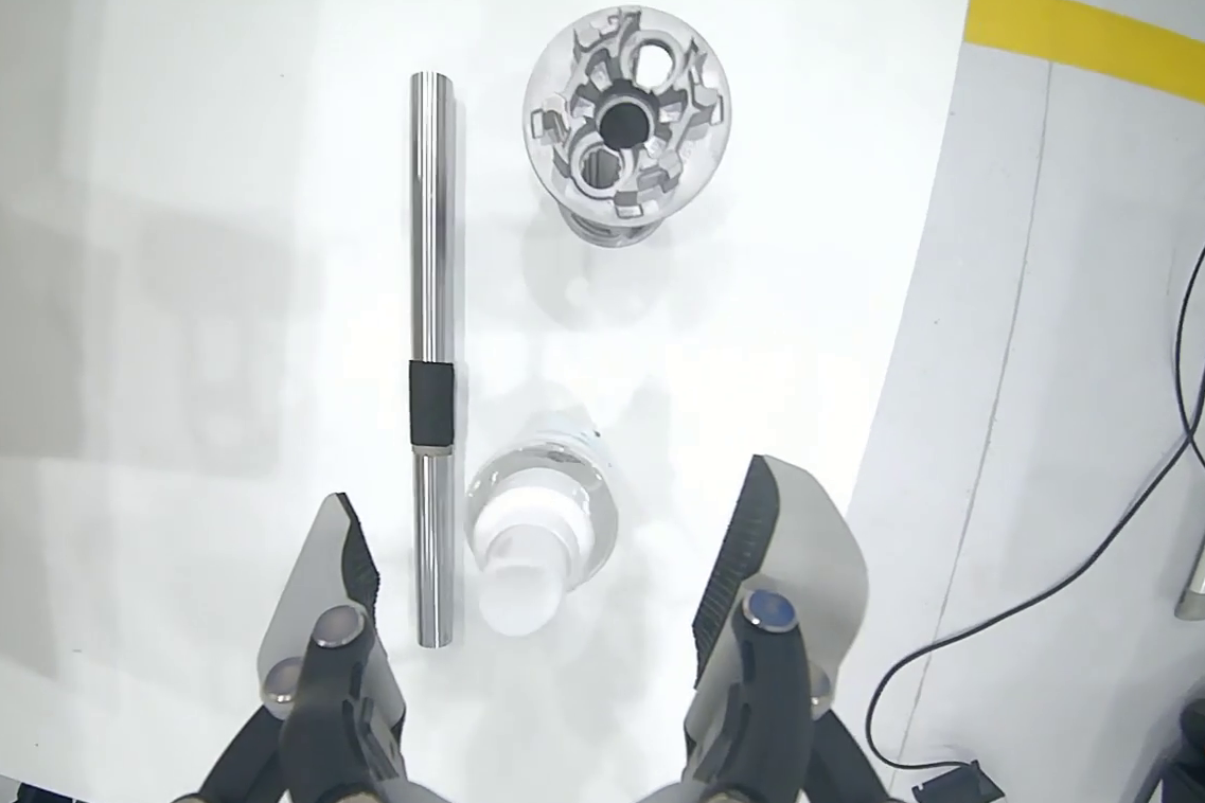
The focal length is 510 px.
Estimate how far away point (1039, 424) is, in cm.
76.3
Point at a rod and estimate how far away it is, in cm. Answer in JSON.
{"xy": [432, 91], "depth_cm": 18.6}
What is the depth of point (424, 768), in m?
0.25
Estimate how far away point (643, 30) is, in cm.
13.9
